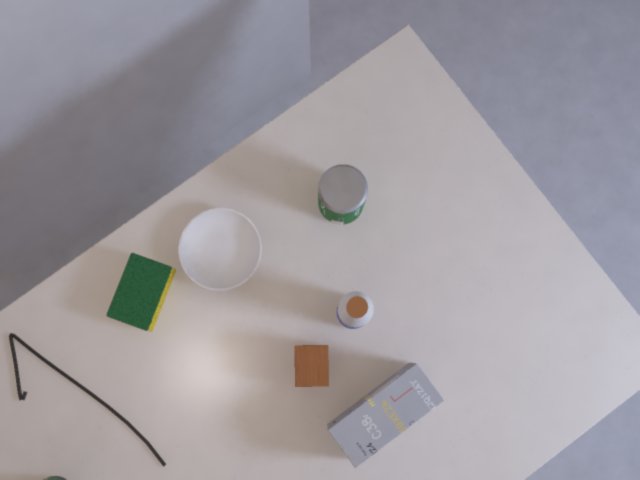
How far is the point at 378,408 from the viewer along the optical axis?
1085mm

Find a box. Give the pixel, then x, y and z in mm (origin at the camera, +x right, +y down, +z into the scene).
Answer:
(384, 413), at (92, 248, 1084)

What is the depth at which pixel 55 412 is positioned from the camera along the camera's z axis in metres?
1.177

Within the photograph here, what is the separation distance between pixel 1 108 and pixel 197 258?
0.449 metres

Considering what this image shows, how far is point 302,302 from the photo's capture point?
3.944 feet

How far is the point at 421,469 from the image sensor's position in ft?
3.821

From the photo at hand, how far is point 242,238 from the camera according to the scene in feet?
3.976

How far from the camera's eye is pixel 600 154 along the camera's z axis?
85.24 inches

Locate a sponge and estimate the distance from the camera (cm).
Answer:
(141, 292), 116.5 cm

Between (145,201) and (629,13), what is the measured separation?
4.948ft

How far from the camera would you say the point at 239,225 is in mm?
1209

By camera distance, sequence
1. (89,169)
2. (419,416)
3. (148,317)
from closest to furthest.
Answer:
(419,416) < (148,317) < (89,169)

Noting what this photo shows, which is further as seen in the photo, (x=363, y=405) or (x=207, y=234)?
(x=207, y=234)

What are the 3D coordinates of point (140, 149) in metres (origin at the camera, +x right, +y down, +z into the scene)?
(-0.441, -0.223, 1.869)

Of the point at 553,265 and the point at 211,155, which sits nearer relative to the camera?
the point at 553,265

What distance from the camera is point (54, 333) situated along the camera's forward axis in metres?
1.195

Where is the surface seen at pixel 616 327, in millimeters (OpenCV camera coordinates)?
(467, 138, 1196)

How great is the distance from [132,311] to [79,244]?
1.046 m

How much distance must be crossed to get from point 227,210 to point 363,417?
382mm
